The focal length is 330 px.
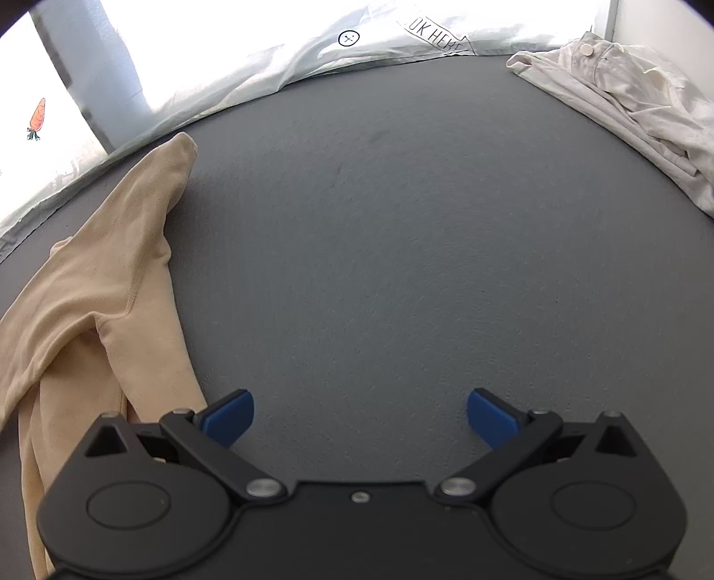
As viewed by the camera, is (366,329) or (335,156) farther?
(335,156)

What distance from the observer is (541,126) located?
0.252 meters

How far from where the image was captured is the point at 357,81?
0.326 m

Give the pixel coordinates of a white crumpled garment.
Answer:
(625, 107)

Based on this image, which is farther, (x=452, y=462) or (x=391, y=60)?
(x=391, y=60)

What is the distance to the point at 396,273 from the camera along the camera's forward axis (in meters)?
0.188

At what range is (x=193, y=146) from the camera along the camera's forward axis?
0.733 feet

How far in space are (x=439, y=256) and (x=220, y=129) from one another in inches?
11.72

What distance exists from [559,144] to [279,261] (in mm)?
263

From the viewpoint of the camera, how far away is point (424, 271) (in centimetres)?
18.7

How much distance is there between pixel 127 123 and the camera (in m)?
0.305

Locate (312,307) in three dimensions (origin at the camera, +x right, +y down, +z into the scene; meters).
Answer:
(-0.029, -0.001, 0.185)

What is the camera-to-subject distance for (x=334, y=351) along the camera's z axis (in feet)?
0.559

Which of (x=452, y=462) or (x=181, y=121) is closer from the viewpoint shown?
(x=452, y=462)

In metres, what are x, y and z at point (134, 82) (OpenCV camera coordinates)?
(-0.285, -0.283, 0.264)

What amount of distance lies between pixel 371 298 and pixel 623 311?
156 millimetres

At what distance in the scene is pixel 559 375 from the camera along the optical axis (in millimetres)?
147

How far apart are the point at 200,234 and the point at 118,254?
6.7 cm
